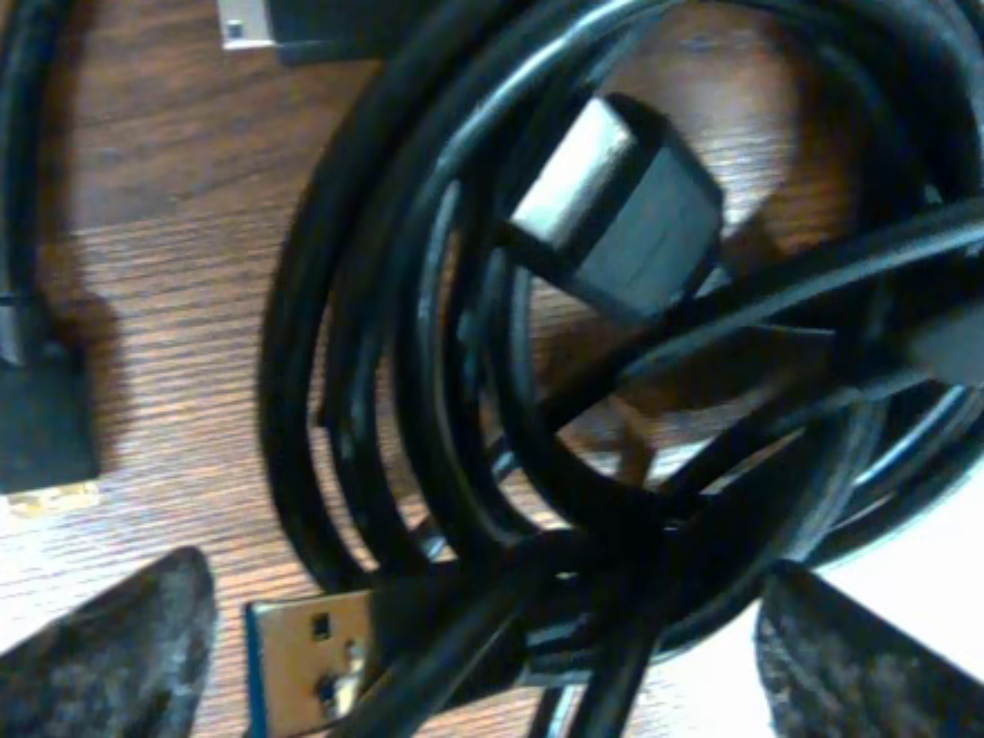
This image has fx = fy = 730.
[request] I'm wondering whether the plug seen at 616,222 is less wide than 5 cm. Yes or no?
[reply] yes
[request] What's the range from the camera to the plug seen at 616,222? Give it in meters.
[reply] 0.075 m
